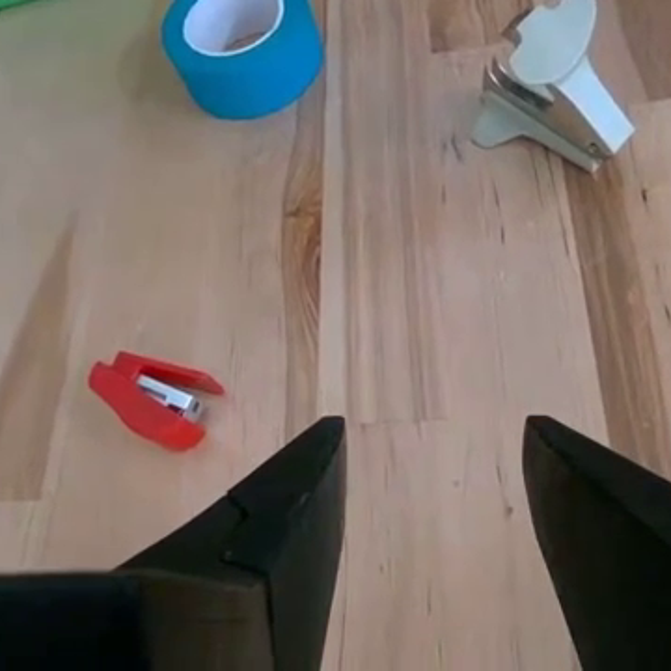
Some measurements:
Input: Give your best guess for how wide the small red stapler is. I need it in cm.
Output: 2.3 cm
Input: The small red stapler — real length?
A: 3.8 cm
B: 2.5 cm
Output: A
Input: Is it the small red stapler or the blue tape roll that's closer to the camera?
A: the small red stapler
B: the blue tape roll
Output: A
